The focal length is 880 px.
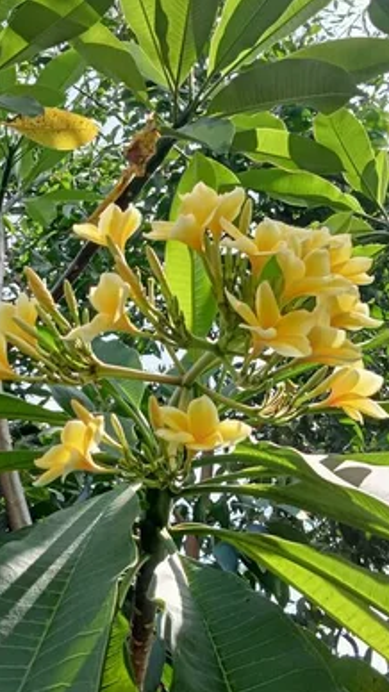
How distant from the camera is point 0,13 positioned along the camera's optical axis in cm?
101

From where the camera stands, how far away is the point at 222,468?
1.05 metres

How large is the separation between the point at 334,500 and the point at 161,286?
23cm

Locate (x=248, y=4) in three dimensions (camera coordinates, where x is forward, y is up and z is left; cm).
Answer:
(99, 39, -6)

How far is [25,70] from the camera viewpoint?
95.9 inches

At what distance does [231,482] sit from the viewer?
0.84 m

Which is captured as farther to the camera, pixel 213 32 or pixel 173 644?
pixel 213 32

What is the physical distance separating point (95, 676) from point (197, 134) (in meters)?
0.57

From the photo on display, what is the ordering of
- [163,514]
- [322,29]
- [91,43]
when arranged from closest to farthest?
[163,514] → [91,43] → [322,29]

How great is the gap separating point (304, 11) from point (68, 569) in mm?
766

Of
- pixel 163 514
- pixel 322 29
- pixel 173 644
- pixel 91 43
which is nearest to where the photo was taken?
pixel 173 644

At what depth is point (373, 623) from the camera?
64 centimetres

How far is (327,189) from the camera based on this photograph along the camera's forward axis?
120 cm

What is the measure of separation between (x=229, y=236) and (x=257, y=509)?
106 centimetres

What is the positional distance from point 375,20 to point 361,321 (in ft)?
1.79

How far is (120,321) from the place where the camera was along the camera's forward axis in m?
0.70

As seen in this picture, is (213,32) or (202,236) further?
(213,32)

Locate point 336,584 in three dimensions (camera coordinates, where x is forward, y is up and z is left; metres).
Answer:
(0.68, -0.18, -0.11)

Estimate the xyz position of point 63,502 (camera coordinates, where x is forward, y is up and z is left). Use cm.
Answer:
(143, -25, 21)

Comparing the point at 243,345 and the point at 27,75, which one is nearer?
the point at 243,345

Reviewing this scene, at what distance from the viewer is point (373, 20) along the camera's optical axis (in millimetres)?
1051

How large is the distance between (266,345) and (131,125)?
223 cm

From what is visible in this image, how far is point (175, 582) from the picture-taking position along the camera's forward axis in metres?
0.72
